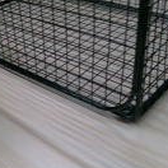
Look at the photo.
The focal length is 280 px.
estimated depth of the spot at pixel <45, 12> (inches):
17
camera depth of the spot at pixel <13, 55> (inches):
13
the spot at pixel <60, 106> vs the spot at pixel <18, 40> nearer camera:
spot at pixel <60, 106>
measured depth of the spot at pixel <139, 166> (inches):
8
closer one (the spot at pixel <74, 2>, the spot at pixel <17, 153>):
spot at pixel <17, 153>
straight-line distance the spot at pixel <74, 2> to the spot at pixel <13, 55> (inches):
7
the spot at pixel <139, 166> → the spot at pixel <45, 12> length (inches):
12
